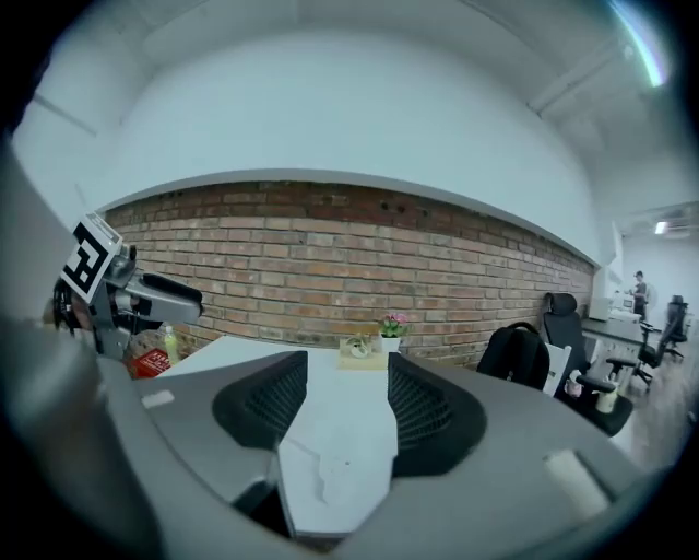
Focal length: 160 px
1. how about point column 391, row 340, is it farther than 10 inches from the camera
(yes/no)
Yes.
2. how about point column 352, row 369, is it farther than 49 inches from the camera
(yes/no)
No.
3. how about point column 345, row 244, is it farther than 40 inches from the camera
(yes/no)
No.
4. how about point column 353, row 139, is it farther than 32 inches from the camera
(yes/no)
No.
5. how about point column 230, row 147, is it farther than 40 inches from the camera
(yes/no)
No.
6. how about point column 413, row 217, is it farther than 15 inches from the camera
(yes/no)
Yes.
